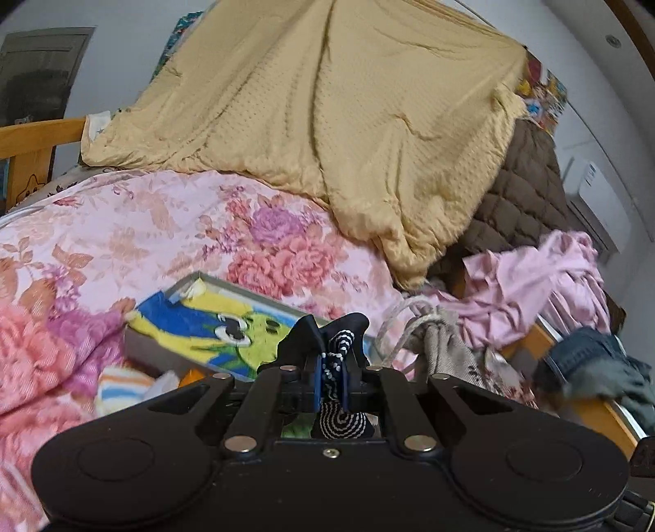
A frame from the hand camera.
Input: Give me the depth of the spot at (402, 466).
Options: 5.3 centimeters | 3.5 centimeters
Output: 5.3 centimeters
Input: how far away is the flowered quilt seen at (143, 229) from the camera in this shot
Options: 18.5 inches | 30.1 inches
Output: 18.5 inches
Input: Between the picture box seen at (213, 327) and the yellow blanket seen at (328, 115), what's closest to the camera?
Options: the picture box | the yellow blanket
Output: the picture box
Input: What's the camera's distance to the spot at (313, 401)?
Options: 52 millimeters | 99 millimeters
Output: 99 millimeters
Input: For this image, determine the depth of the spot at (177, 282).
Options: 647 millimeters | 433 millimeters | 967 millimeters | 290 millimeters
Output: 433 millimeters
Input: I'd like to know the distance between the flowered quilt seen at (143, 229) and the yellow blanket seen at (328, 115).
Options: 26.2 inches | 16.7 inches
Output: 26.2 inches
